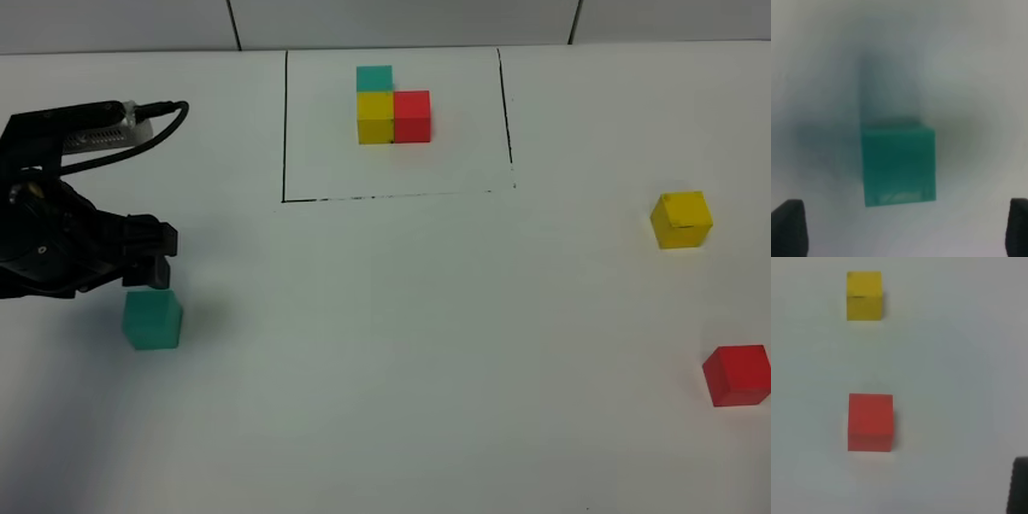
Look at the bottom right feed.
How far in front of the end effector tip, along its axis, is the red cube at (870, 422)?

21.4 cm.

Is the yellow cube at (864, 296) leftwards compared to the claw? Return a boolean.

False

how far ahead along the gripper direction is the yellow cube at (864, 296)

34.9 cm.

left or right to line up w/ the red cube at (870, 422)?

Right.

